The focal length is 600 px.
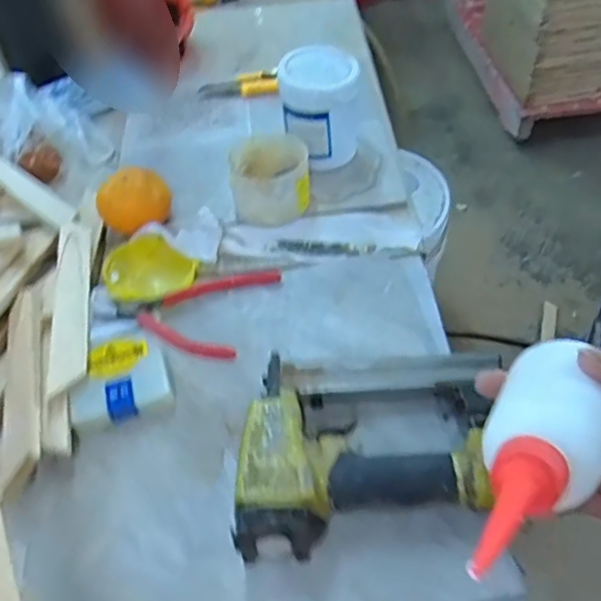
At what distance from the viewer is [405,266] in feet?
1.760

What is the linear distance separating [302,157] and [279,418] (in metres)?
0.286

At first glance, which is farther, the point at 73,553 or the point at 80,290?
the point at 80,290

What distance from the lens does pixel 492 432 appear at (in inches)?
10.72

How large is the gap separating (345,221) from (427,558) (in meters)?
0.322

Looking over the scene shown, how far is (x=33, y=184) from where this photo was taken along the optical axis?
0.612 m

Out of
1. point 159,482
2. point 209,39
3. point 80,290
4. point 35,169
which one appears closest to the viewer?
point 159,482

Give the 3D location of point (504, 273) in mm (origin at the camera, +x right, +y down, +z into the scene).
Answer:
(467, -61, 1385)

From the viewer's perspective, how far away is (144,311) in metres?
0.499

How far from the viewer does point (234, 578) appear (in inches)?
14.37

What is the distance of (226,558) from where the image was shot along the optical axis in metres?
0.373

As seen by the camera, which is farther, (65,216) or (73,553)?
(65,216)

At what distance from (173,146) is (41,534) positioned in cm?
44.7

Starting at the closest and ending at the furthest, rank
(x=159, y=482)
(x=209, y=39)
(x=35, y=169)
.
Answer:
(x=159, y=482)
(x=35, y=169)
(x=209, y=39)

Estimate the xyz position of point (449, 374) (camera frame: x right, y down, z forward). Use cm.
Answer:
(10.6, 5.2, 42.8)

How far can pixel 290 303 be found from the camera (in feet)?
1.691

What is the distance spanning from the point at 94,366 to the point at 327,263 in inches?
8.58

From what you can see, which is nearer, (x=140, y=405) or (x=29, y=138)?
(x=140, y=405)

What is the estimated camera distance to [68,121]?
695 mm

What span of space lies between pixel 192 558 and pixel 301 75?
0.430 meters

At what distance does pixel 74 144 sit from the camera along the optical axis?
69.2 cm

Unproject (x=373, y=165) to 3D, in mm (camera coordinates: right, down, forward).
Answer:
(76, -142, 633)

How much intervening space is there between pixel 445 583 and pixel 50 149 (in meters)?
0.581
